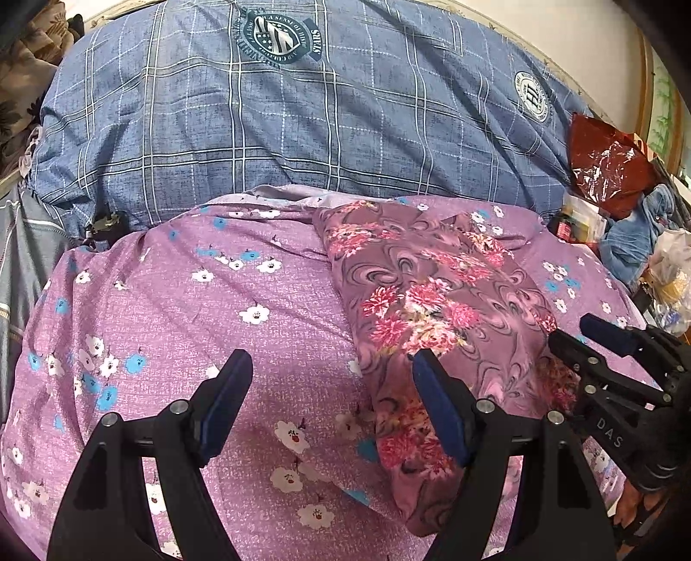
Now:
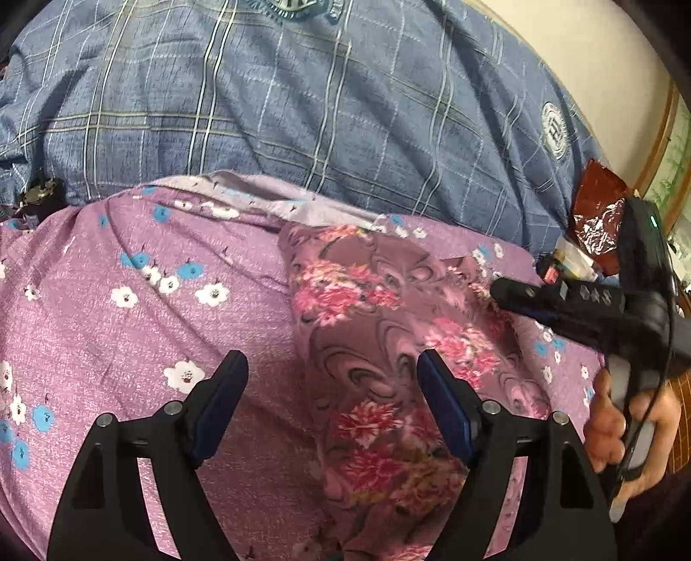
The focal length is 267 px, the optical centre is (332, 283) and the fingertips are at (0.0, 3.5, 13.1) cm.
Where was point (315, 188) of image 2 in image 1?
[335, 188]
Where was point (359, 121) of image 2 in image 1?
[357, 130]
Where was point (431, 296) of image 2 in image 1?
[429, 239]
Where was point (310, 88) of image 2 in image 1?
[314, 113]
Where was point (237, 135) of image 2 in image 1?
[267, 158]
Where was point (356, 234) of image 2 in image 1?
[365, 205]
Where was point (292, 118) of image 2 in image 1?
[305, 138]
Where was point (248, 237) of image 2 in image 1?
[289, 227]
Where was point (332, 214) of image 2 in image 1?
[348, 201]
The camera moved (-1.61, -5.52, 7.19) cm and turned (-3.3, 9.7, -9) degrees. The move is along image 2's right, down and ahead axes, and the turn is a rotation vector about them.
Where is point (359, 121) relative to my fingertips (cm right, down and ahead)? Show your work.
Same point in image 1: (357, 130)
Lens distortion: too large to triangulate
Estimated depth ≈ 26.4 cm
Right of the camera ≈ 3.0 cm
Down from the camera ≈ -18.6 cm
From the fingertips = (right, down, depth) - fingertips = (3.0, -18.6, 26.4) - (0.0, 3.5, 13.1) = (3.0, -22.1, 13.3) cm
Between the fingers? no
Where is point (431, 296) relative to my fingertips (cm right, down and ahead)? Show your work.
Same point in image 1: (429, 239)
Lens distortion: small
With the camera's turn undone = (429, 239) rotated by (3.3, -9.7, 9) degrees = (388, 237)
Parallax in y = 237 - 296 = -59 px
Pixels from centre = 237 - 283 = -46 px
Depth = (focal length * move down - pixels from centre * move ahead) / parallax = (267 * (-5.52) - (-46) * 7.19) / (-59) = (-1473.84 - (-330.74)) / (-59) = -1143.1 / (-59) = 19.4 cm
Right of the camera ≈ 7.5 cm
Down from the camera ≈ 1.0 cm
From the fingertips = (right, down, depth) - fingertips = (7.5, 1.0, 19.4) - (0.0, 3.5, 13.1) = (7.5, -2.5, 6.3) cm
Between the fingers? no
